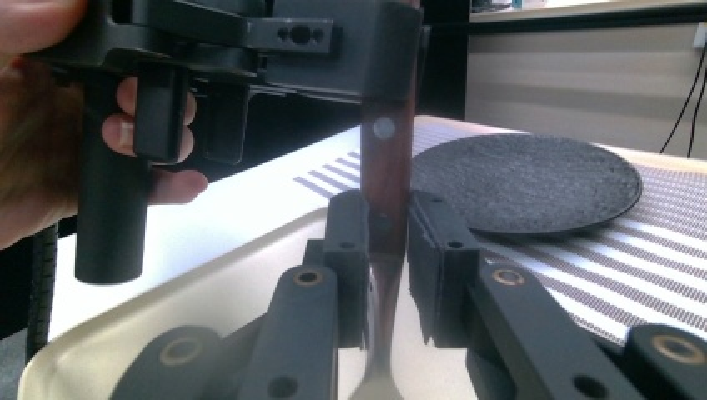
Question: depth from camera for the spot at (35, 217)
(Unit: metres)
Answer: Roughly 0.155 m.

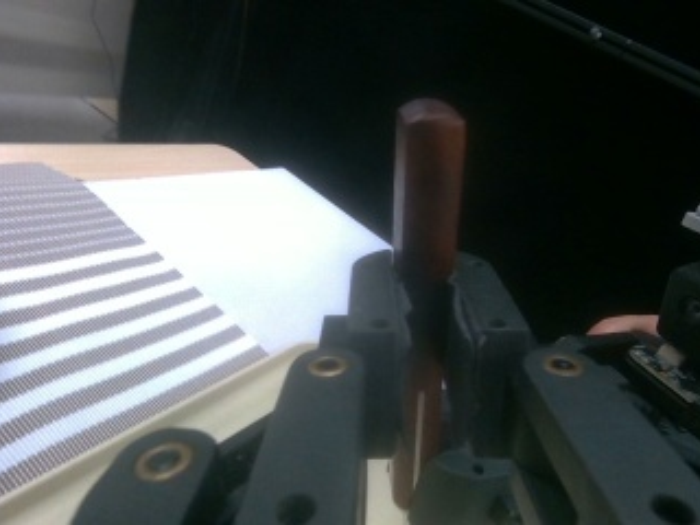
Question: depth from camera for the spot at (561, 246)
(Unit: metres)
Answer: Roughly 0.804 m.

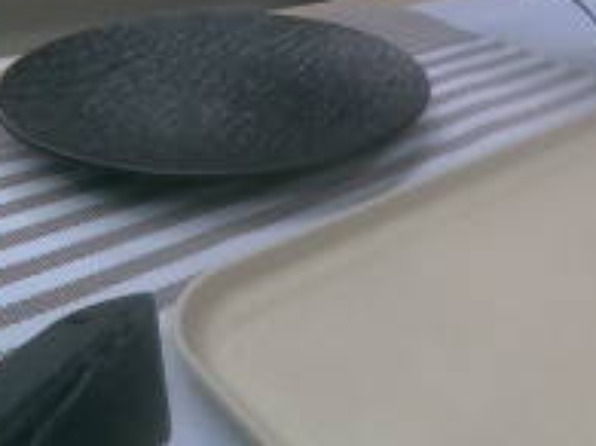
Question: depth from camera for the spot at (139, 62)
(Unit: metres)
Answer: Roughly 0.400 m.

